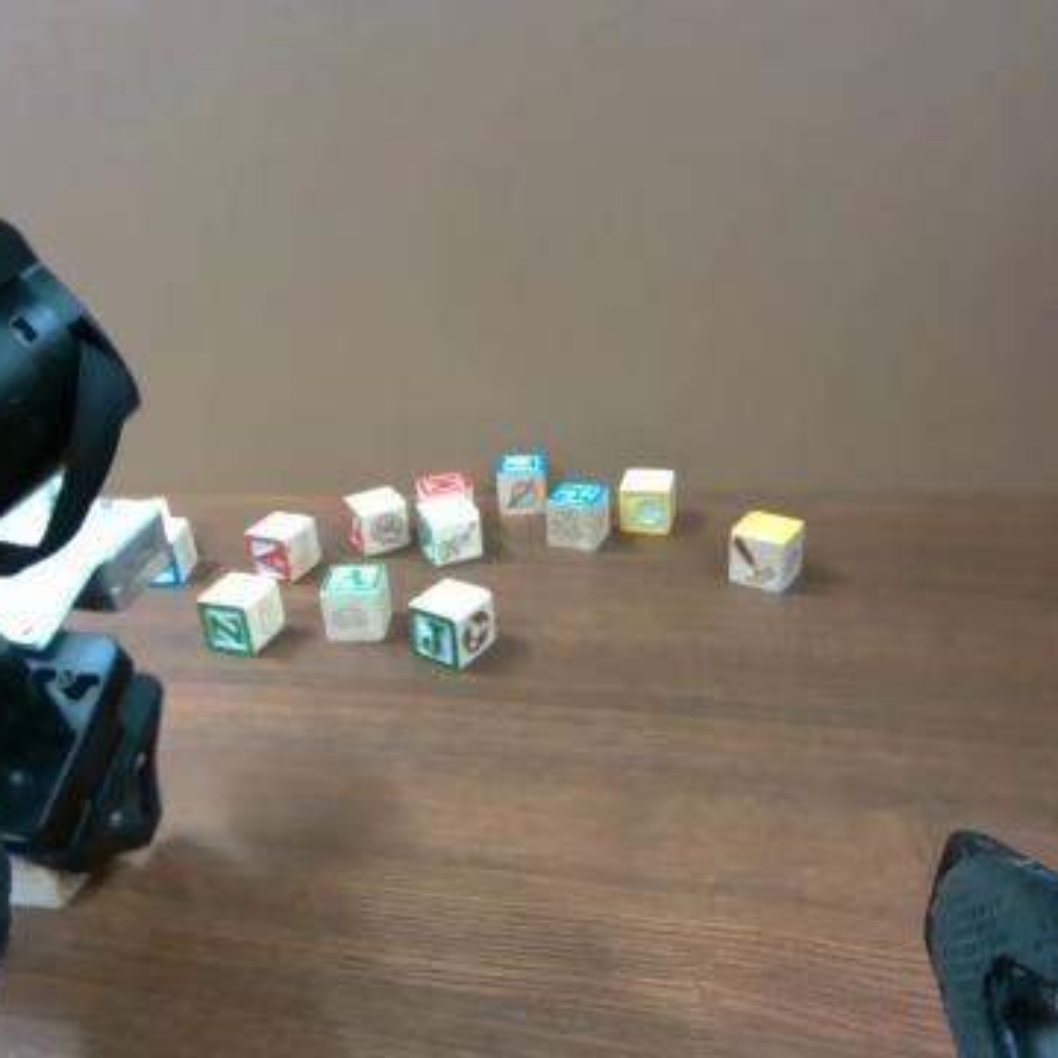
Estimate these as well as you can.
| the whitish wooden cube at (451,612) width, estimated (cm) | 4 |
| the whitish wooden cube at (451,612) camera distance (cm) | 46 |
